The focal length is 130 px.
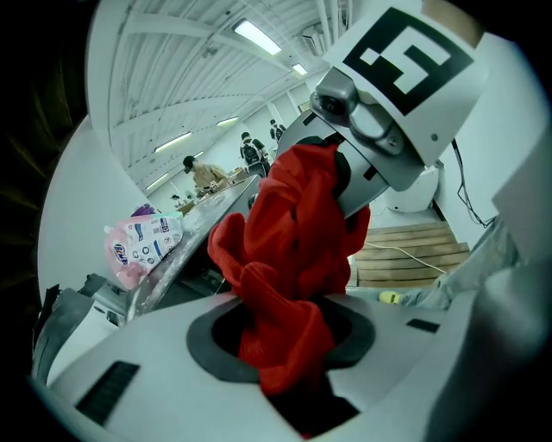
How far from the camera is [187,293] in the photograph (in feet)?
0.657

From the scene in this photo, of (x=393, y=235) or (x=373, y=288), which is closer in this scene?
(x=373, y=288)

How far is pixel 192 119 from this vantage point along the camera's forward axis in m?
2.533

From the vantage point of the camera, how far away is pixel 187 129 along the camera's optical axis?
9.242 feet

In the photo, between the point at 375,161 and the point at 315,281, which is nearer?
the point at 375,161

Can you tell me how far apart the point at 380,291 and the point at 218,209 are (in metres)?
0.993

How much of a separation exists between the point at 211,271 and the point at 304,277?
0.750ft

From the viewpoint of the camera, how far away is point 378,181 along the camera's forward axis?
0.245ft

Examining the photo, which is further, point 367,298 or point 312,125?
point 367,298

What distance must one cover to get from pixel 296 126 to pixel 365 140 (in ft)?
0.215

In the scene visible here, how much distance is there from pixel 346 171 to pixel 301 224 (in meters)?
0.054

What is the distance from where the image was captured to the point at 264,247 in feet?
0.331

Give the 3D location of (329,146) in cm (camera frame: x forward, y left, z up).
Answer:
(9.5, -4.4, 6.2)

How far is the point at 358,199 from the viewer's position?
3.42 inches

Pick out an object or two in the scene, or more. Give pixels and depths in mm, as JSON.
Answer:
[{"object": "red garment", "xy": [290, 260], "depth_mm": 98}]

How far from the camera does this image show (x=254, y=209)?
0.356 feet

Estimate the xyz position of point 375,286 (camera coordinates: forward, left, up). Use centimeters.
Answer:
(71.4, -67.9, -44.8)

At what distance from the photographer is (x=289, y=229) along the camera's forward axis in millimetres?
102
